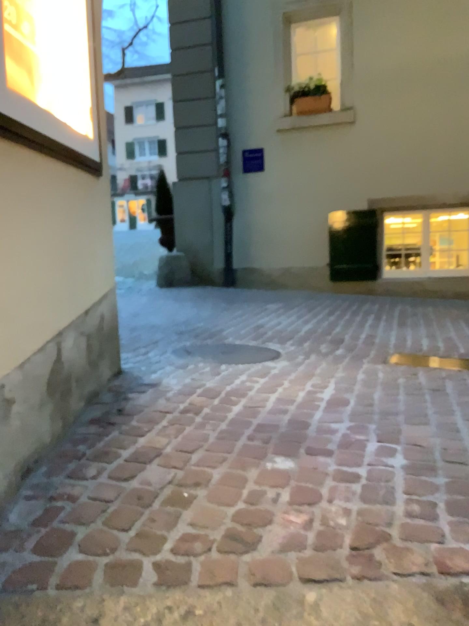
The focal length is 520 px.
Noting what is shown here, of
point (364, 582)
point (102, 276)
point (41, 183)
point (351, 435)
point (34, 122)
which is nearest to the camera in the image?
point (364, 582)

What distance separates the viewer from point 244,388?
2.50 meters

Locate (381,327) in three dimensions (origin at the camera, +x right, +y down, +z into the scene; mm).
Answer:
(1190, 174, 4227)

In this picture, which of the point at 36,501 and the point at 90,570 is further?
the point at 36,501

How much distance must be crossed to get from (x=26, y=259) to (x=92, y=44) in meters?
1.25

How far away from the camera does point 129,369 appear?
9.17 ft

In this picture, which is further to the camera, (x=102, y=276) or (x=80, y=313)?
(x=102, y=276)

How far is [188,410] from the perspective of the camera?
2.18 metres

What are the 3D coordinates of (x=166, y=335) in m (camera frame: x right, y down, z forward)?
(-0.48, 0.21, 3.77)

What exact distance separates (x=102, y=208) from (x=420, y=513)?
6.14 feet

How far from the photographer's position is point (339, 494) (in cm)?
148

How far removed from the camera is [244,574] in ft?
3.84

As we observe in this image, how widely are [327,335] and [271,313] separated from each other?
101 cm

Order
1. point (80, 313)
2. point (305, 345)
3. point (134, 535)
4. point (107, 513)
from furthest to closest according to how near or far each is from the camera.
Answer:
point (305, 345) > point (80, 313) > point (107, 513) > point (134, 535)

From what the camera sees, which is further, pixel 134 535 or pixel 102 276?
pixel 102 276

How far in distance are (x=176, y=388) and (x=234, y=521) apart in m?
1.16

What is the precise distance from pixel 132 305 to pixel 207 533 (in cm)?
369

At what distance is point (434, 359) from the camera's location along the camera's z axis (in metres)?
3.13

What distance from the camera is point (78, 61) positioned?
7.38 feet

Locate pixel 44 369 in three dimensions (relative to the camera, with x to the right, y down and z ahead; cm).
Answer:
(-63, 21, 176)

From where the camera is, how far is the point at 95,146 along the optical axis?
2.29 metres

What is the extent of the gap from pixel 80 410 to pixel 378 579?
1363 mm

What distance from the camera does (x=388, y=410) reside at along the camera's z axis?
2.16 meters
